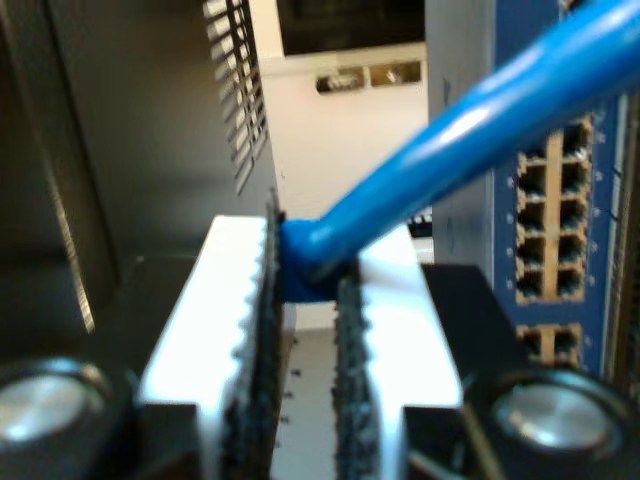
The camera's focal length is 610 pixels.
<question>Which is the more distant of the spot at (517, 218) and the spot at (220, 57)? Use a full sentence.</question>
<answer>As for the spot at (517, 218) and the spot at (220, 57), the farther away is the spot at (220, 57).</answer>
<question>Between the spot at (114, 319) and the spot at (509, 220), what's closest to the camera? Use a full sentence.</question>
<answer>Of the spot at (114, 319) and the spot at (509, 220), the shallower in depth is the spot at (114, 319).</answer>
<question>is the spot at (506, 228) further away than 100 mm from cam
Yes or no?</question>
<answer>yes</answer>
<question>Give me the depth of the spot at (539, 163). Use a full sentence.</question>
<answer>The photo places the spot at (539, 163) at a depth of 239 mm.</answer>
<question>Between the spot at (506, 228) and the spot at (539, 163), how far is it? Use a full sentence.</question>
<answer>The direct distance between the spot at (539, 163) and the spot at (506, 228) works out to 30 mm.</answer>
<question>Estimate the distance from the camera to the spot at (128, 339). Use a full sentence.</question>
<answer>The photo places the spot at (128, 339) at a depth of 74 mm.</answer>
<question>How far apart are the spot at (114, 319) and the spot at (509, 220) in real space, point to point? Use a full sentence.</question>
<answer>The segment joining the spot at (114, 319) and the spot at (509, 220) has a length of 202 mm.</answer>
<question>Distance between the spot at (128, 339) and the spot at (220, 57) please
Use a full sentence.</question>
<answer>The estimated distance from the spot at (220, 57) to the spot at (128, 339) is 400 mm.</answer>
